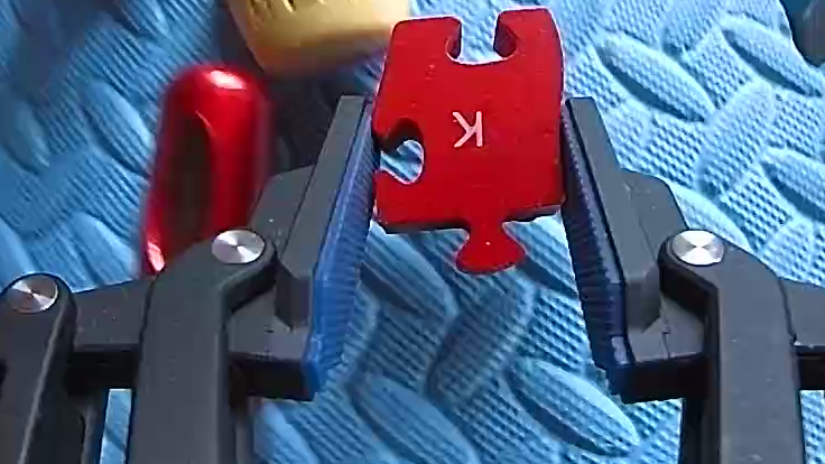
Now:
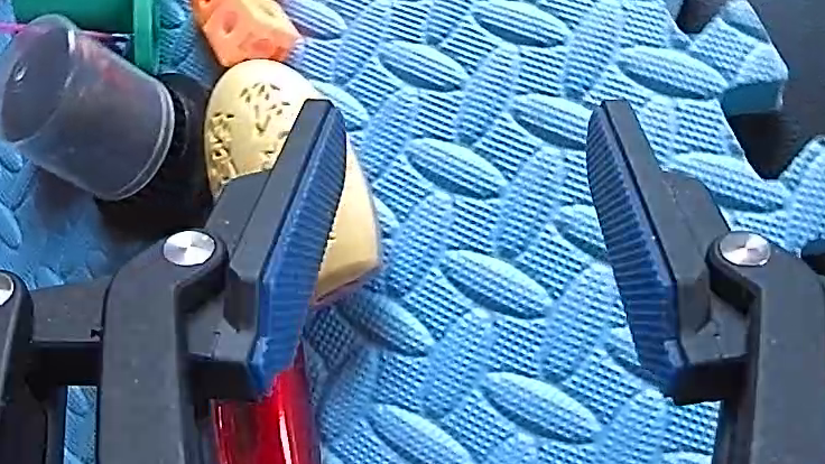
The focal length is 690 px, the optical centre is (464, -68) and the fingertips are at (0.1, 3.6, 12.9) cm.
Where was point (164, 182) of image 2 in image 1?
out of view
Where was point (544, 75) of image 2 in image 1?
out of view
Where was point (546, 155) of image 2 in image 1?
out of view
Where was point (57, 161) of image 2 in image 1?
out of view
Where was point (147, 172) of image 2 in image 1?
out of view
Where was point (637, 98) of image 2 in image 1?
out of view
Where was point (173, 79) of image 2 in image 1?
out of view
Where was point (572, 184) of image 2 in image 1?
[621, 14]
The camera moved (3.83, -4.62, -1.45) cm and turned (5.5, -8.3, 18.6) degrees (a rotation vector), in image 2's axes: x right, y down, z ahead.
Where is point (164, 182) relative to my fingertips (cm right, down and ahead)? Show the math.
Same point in image 1: out of view, so can't triangulate
Estimated depth ≈ 18.5 cm
Right of the camera ≈ -9.1 cm
Down from the camera ≈ 7.6 cm
Offset = (right, down, depth) - fingertips = (-9.1, 7.6, 18.5) - (0.1, 3.6, 12.9) = (-9.2, 4.0, 5.6) cm
If I closed now, would that point be between the fingertips? no
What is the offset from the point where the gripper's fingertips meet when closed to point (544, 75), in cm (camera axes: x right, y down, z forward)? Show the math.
Same point in image 1: out of view, so can't triangulate
Estimated depth ≈ 18.6 cm
Right of the camera = (x - centre x) × depth / focal length = (544 - 464) × 18.6 / 690 = 2.2 cm
Down from the camera = (y - centre y) × depth / focal length = (75 - (-68)) × 18.6 / 690 = 3.9 cm
Offset = (right, down, depth) - fingertips = (2.2, 3.9, 18.6) - (0.1, 3.6, 12.9) = (2.1, 0.3, 5.7) cm
If I closed now, would that point be between the fingertips? no
